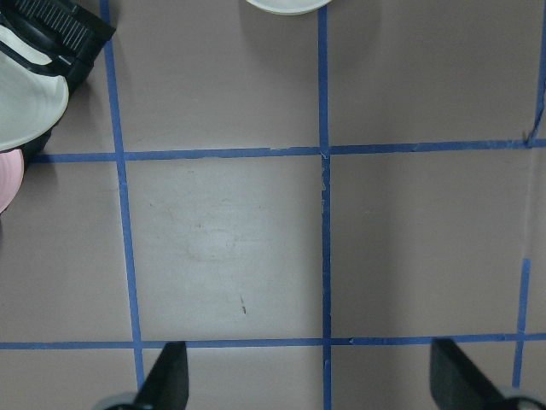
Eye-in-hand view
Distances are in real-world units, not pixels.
[request] Checking: how far is point (x=143, y=143) from point (x=20, y=16)? Tell me briefly.
[reply] Somewhere around 182 mm.
[request] What distance separates point (x=257, y=377) from the camera? Tell me briefly.
[reply] I'd say 512 mm.
[request] I'd like the distance from the camera to point (x=401, y=189). Tell me briefly.
[reply] It's about 465 mm away.
[request] What is the depth value of point (x=514, y=338)? Tell me briefly.
[reply] Around 494 mm.
[request] How far away from the viewer does point (x=56, y=307) sit? Tell me briefly.
[reply] The depth is 501 mm.
